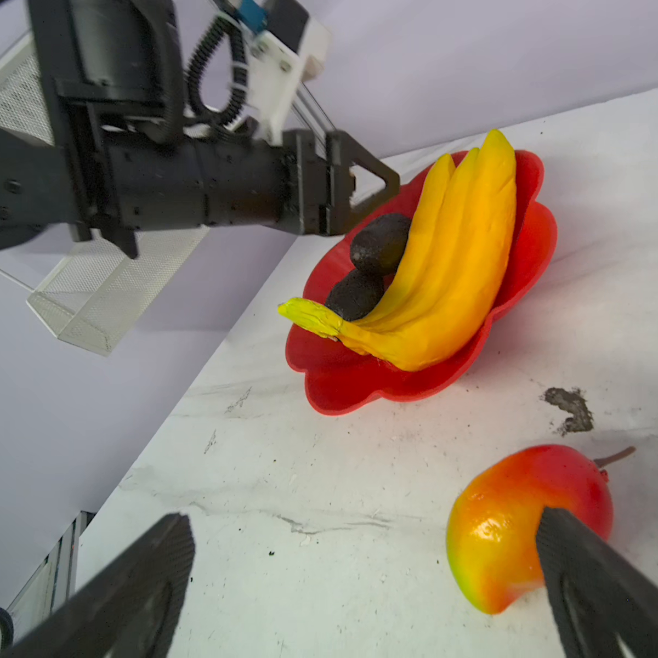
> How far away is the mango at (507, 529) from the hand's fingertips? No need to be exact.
That's about 99mm.
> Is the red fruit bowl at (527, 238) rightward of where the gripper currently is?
Yes.
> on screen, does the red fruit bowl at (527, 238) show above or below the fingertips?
The red fruit bowl at (527, 238) appears above the fingertips in the picture.
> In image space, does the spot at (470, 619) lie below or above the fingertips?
In the image, the spot at (470, 619) is below the fingertips.
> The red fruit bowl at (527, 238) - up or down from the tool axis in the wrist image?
It has to go up to point at the red fruit bowl at (527, 238).
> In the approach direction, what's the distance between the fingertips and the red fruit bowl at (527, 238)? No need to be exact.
Something like 193mm.
